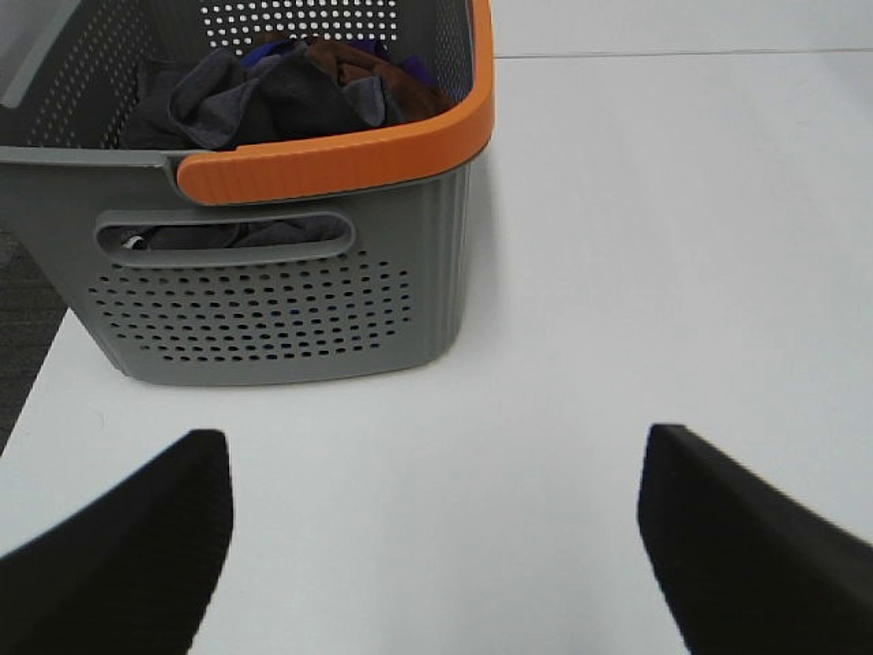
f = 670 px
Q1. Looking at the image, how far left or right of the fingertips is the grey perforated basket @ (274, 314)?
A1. left: 84 millimeters

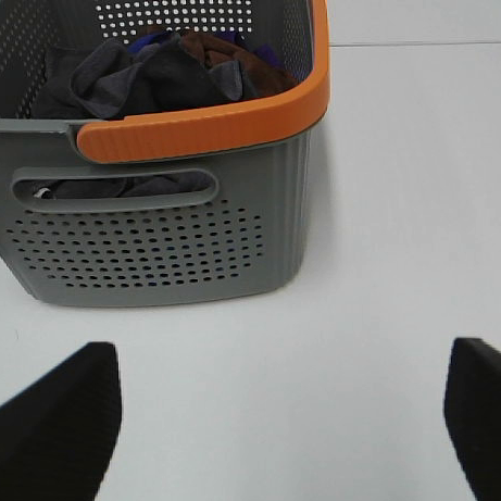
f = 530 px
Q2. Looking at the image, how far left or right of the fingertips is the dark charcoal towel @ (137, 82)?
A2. left: 102 millimeters

